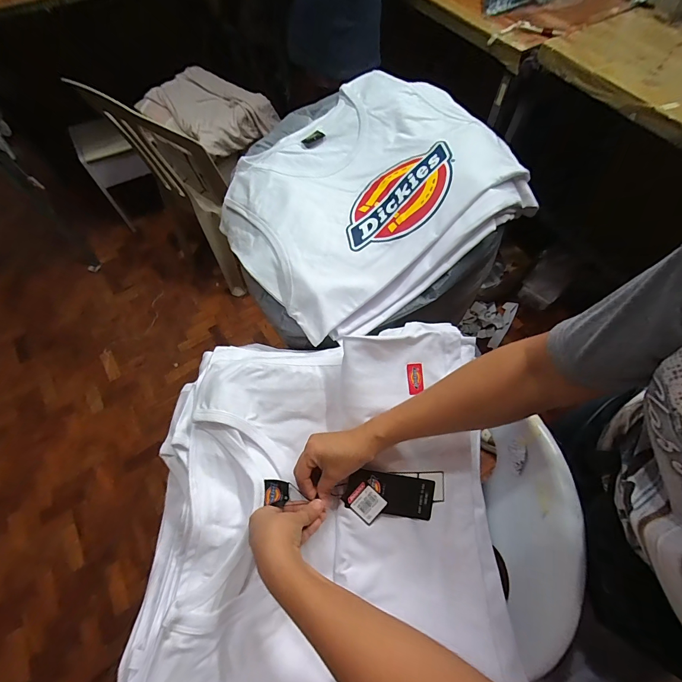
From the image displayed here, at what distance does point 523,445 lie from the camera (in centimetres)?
45.5

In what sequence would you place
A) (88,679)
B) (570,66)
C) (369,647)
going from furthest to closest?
(88,679) > (570,66) > (369,647)

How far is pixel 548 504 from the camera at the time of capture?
16.13 inches

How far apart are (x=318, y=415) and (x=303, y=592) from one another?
20.8 cm

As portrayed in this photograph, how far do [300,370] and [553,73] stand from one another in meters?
0.78

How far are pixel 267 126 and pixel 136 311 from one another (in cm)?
89.5

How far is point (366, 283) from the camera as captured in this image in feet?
1.69

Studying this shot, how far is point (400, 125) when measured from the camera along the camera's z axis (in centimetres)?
61.5

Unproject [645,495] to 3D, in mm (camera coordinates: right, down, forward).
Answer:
(226, 115, 253)

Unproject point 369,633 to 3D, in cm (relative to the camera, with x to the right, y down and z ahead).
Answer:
(2.1, 21.6, 25.2)

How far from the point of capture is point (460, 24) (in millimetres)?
775

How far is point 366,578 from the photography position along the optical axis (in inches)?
15.80

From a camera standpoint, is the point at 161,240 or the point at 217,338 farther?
the point at 161,240

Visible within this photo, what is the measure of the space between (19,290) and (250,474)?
1633 millimetres

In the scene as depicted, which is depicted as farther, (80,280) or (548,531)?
(80,280)

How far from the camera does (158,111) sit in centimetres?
104.5

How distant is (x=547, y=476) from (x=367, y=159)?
568 millimetres

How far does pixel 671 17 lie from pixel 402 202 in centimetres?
75.6

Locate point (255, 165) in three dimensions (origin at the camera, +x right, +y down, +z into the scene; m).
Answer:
(-0.157, -0.324, 0.632)

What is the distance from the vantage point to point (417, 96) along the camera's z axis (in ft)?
2.06

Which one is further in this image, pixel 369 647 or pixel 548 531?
pixel 548 531

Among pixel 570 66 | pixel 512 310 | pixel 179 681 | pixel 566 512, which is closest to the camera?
pixel 179 681

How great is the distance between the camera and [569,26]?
2.367 feet
